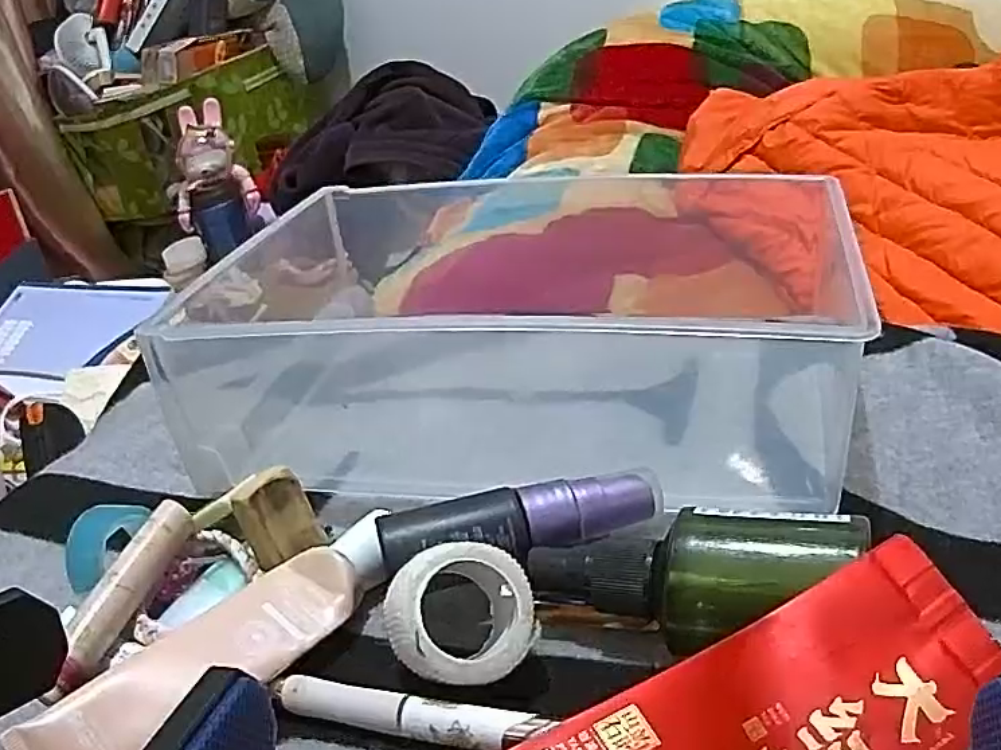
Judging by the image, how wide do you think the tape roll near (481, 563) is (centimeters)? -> Something like 3.9cm.
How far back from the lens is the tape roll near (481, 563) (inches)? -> The depth is 8.4in.
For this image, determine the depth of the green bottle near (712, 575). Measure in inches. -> Roughly 8.4in from the viewpoint.
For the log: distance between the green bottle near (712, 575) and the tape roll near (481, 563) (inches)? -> Straight line: 2.4in.
